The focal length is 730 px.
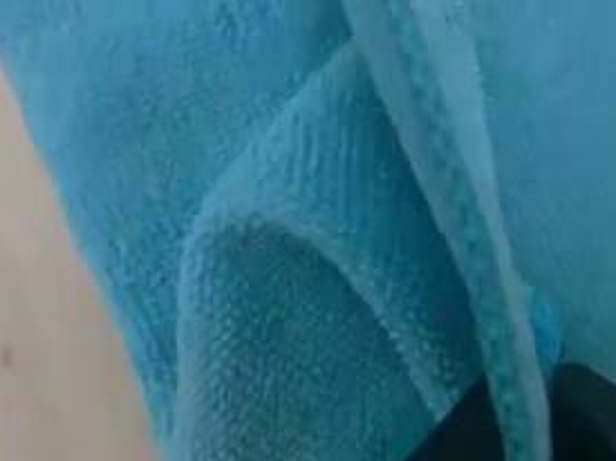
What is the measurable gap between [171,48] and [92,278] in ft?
0.138

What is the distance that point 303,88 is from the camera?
119 mm

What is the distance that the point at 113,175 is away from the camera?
132 millimetres

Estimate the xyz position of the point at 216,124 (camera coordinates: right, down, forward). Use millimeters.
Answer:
(-14, -17, 126)

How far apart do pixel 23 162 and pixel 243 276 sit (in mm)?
54

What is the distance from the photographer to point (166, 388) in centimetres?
12.9

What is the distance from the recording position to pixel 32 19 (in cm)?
13.7

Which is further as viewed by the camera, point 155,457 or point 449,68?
point 155,457

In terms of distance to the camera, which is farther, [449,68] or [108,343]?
[108,343]

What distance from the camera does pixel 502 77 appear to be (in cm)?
11.3

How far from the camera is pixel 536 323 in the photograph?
10.6 centimetres

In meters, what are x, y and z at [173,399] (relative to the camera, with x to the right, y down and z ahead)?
(-0.022, 0.029, 0.128)

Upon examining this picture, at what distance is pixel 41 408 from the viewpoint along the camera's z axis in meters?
0.146

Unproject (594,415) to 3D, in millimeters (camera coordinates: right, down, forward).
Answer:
(34, 22, 81)

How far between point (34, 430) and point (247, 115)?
73 mm

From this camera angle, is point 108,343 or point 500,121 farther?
point 108,343

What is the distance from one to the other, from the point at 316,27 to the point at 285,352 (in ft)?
0.172

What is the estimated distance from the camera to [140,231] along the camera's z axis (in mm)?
131

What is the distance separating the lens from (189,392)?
0.124 meters

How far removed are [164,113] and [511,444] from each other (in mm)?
81
